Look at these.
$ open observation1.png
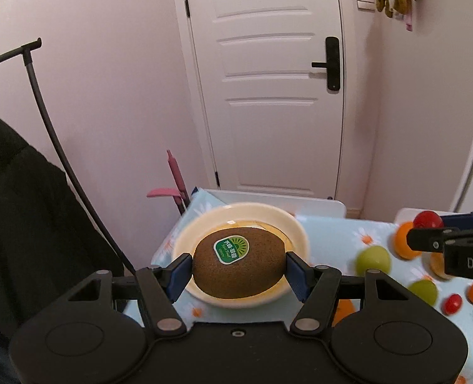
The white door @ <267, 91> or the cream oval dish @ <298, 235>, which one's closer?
the cream oval dish
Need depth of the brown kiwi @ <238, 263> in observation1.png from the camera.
about 5.0 inches
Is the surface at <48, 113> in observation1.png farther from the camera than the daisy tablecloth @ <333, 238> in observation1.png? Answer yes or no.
yes
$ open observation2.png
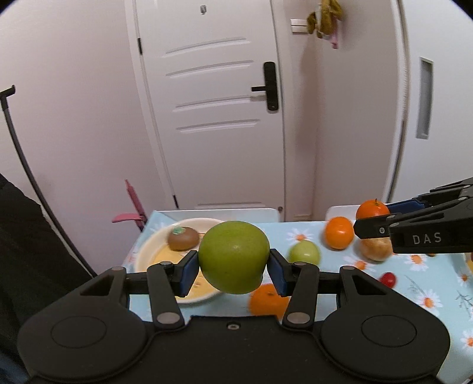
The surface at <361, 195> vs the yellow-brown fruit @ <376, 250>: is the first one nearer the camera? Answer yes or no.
no
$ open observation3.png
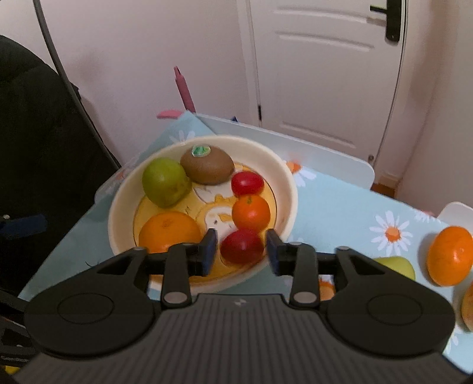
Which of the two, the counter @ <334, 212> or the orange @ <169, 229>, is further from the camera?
the counter
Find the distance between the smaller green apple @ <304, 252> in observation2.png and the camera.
about 12.9 inches
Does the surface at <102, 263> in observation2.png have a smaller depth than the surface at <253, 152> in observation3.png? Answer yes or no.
no
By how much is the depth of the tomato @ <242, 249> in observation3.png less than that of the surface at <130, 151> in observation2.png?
37.7 inches
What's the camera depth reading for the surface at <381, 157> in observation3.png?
about 41.6 inches
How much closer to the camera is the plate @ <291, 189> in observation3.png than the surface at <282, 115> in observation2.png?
36.7 inches
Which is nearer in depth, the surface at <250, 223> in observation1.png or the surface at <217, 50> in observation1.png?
the surface at <250, 223> in observation1.png
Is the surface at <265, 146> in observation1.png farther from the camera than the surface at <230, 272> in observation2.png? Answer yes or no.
yes
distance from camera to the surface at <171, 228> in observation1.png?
about 46.2 inches
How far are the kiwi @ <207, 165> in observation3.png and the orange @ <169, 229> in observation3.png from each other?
about 3.7 inches
